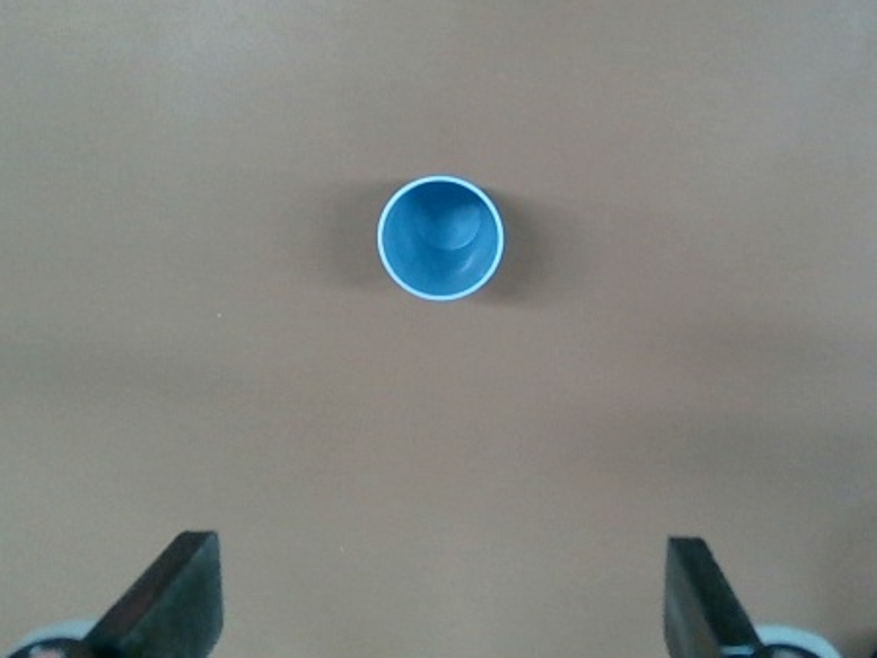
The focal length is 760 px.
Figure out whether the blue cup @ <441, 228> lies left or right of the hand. left
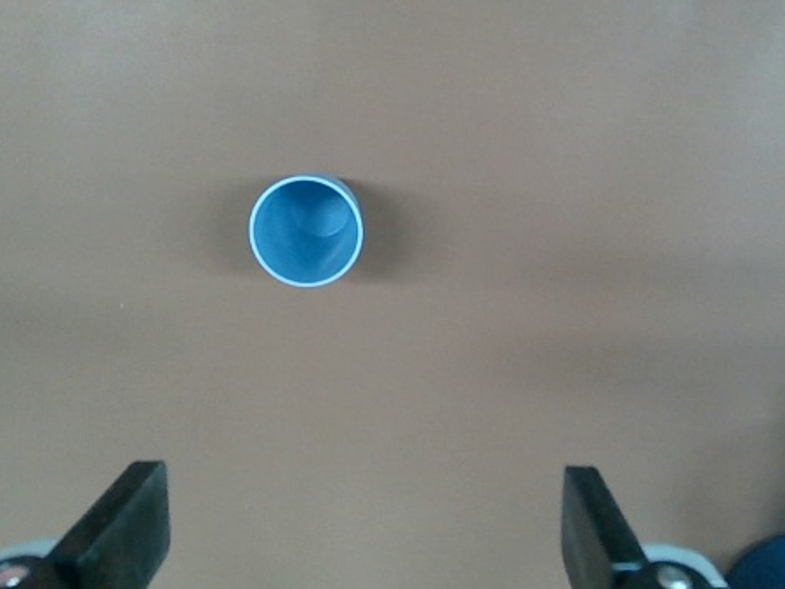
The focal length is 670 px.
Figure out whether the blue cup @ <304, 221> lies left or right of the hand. left
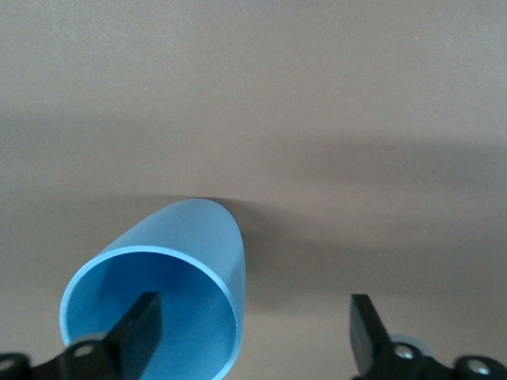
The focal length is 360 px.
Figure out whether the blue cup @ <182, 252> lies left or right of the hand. left
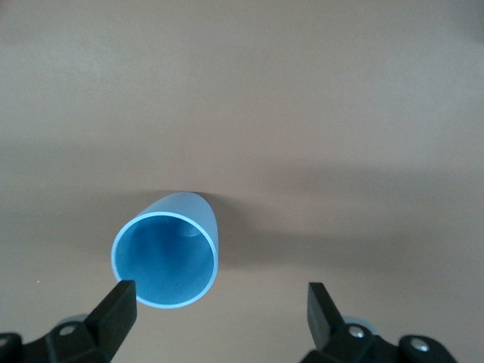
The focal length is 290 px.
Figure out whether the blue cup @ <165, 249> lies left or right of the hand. left
